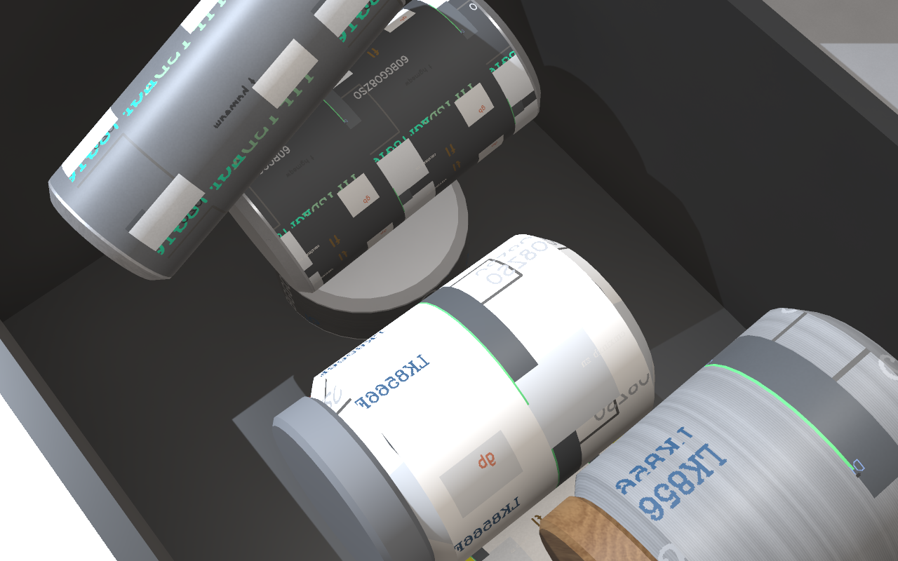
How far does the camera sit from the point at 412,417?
0.383m

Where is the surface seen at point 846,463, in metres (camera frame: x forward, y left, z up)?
(0.361, -0.111, -0.051)

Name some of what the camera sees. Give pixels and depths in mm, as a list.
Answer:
- can (390, 137): 474 mm

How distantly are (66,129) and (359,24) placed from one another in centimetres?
13.5

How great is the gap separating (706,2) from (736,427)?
146 mm

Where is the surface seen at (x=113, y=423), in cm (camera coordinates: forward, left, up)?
(53.4, 13.9, -5.9)

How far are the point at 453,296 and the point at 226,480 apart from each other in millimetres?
162

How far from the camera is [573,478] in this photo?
18.38 inches

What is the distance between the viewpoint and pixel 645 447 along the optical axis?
0.380m

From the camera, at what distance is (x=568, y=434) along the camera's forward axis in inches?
15.72

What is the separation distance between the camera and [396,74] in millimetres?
477

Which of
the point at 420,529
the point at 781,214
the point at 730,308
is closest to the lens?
the point at 420,529

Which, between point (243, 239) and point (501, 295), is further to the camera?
point (243, 239)

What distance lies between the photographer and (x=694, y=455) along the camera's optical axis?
0.369 m

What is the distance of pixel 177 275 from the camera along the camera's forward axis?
0.564 meters

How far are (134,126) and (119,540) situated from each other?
0.146m

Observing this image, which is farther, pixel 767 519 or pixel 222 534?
pixel 222 534

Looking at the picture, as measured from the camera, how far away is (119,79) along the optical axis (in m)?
0.493
